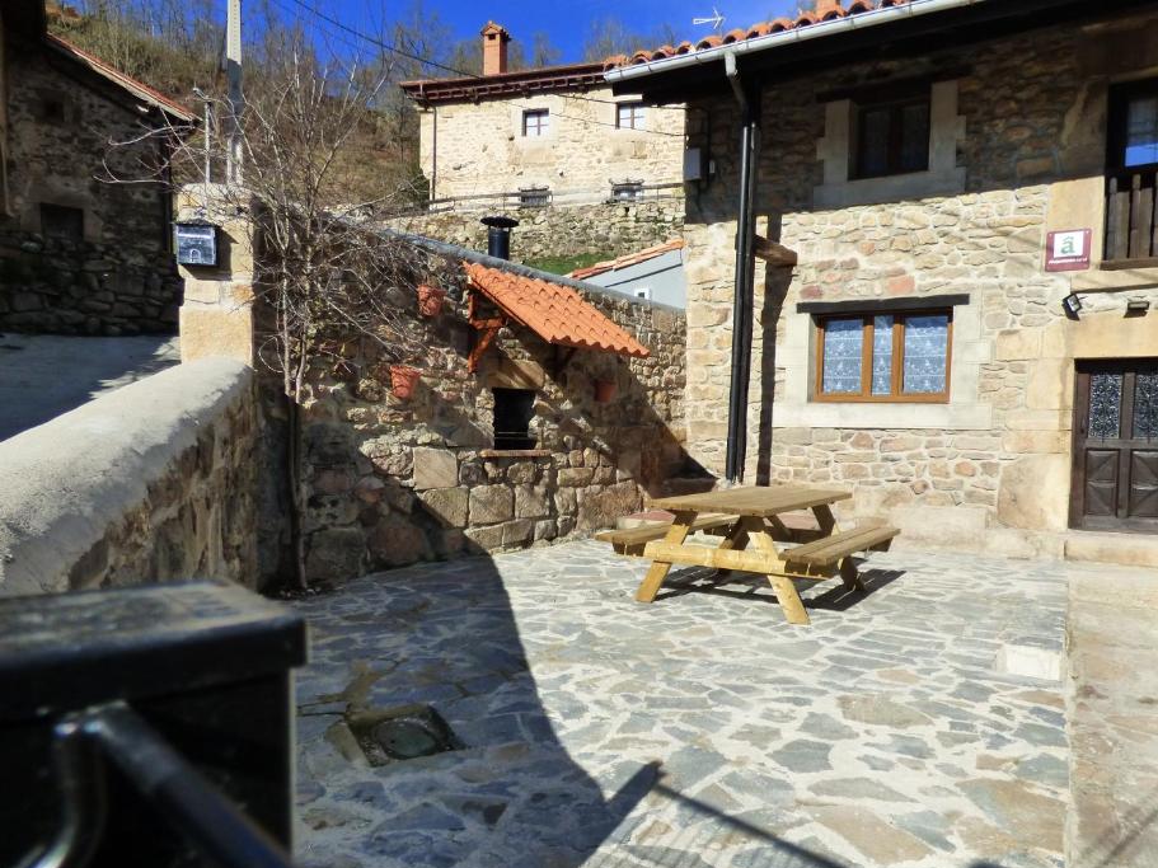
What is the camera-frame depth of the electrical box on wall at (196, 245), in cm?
486.7
